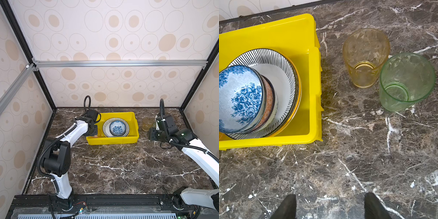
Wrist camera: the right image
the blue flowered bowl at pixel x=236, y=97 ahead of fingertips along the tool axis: 22.6 cm
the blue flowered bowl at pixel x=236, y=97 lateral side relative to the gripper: Left
